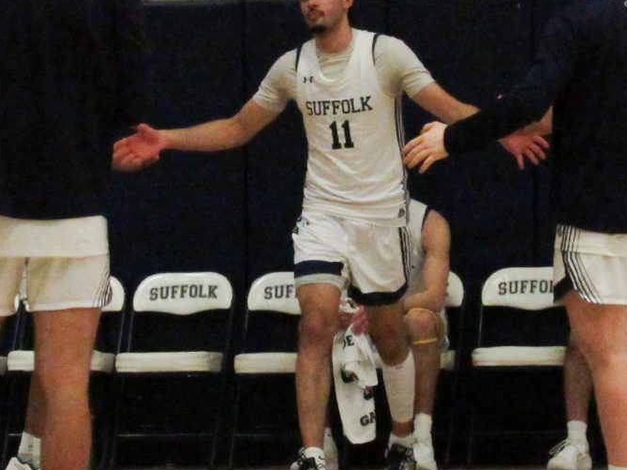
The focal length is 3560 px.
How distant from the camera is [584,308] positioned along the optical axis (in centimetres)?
1035

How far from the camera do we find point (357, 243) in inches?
538

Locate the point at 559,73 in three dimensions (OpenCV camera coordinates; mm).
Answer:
(699, -457, 10091)

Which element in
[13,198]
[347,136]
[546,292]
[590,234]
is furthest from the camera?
[546,292]

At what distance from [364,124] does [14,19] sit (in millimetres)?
5792

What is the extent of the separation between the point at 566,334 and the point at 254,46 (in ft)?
6.59

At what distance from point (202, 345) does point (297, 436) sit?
2.53ft

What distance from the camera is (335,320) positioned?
13.3 metres

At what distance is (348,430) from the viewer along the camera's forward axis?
14.7 meters

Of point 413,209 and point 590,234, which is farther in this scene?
point 413,209

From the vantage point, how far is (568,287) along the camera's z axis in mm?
10338

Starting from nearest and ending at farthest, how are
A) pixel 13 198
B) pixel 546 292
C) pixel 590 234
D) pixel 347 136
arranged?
pixel 13 198, pixel 590 234, pixel 347 136, pixel 546 292

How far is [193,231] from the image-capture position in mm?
16992

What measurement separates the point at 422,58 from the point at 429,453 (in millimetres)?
2142

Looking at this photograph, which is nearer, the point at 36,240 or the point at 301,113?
the point at 36,240

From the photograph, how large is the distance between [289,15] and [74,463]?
873 centimetres

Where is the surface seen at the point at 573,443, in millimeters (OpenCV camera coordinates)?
(1120, 898, 15371)

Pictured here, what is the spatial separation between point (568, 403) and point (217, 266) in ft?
7.17

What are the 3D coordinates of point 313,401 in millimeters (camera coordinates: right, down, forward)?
(0, 618, 13209)

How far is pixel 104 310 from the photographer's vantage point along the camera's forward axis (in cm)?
1677

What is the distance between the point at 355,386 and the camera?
14.8m

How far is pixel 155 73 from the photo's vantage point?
668 inches

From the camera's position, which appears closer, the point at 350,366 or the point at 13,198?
the point at 13,198
